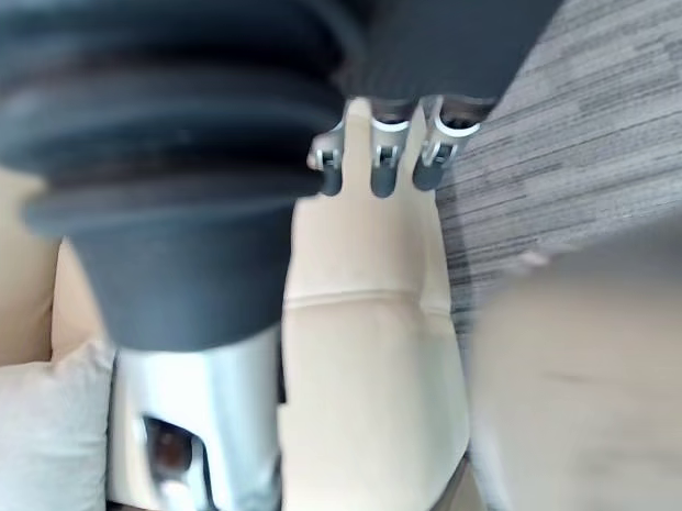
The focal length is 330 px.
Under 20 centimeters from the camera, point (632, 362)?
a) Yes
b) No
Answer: a
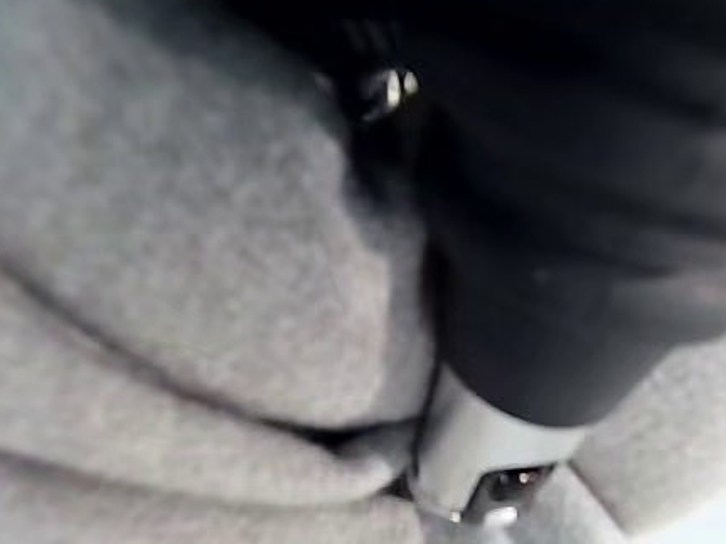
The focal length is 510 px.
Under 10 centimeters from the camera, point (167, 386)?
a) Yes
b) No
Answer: a
